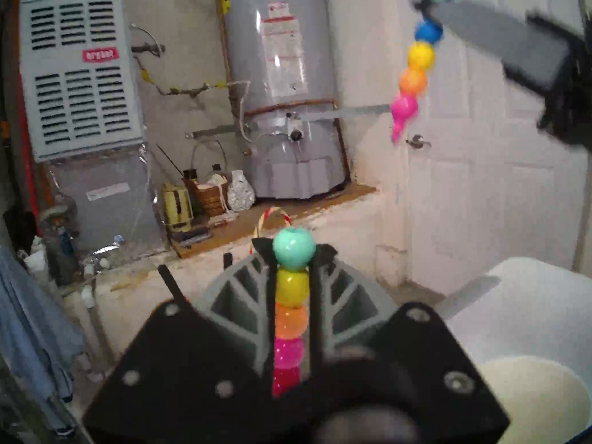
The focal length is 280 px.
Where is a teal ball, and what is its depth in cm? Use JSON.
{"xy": [293, 246], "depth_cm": 10.3}
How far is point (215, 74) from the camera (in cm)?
174.8
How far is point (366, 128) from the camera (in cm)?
161.5
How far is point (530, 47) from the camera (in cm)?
11.4
